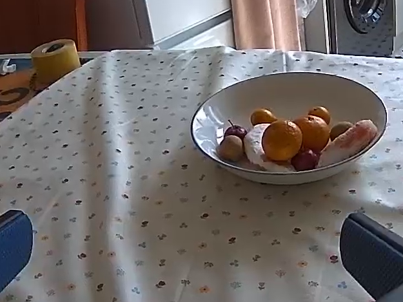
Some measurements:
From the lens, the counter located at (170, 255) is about forty centimetres away.
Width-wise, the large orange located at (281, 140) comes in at four centimetres.
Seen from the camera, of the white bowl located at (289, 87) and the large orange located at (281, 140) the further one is the white bowl.
